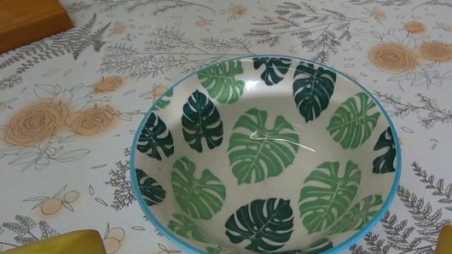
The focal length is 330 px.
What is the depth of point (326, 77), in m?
0.187
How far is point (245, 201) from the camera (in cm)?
18.2
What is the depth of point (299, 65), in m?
0.193
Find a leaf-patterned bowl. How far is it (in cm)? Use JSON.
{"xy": [264, 161], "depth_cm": 19.8}
